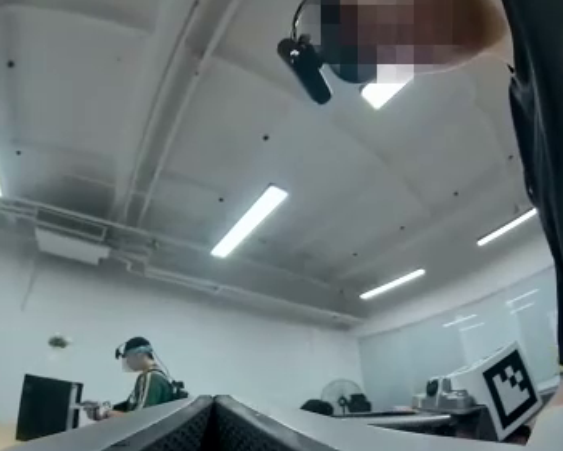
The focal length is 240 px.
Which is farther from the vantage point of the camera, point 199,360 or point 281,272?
point 281,272

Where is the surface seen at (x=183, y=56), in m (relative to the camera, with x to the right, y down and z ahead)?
(-0.734, -1.499, 1.857)

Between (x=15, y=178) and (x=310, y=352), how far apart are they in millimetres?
5809

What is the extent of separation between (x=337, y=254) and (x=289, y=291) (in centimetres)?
118.4

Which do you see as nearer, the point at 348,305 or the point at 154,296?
the point at 154,296

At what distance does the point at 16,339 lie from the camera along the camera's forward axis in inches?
61.66

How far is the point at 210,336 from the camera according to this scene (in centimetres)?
339.9

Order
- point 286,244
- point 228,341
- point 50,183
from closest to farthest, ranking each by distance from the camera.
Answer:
point 50,183, point 228,341, point 286,244

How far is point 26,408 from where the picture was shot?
669 mm

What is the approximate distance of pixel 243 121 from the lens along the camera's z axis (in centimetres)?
255.5

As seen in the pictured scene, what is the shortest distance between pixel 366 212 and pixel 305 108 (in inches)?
81.66

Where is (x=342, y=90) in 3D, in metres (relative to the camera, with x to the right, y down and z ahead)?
(0.654, -1.356, 2.470)

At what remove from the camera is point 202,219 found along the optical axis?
11.571 feet

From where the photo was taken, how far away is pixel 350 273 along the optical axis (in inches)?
217.58

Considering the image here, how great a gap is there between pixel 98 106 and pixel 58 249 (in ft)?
6.391

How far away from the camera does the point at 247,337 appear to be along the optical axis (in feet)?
12.539

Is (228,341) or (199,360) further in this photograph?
(228,341)

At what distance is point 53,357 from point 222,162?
324.0 centimetres

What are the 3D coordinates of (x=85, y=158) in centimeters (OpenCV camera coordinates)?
(-213.6, -89.5, 220.9)

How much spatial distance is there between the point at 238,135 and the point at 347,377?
17.293ft

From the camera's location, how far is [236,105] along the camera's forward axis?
239.6 centimetres

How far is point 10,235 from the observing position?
2127 mm

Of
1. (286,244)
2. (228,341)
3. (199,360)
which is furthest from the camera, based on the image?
(286,244)
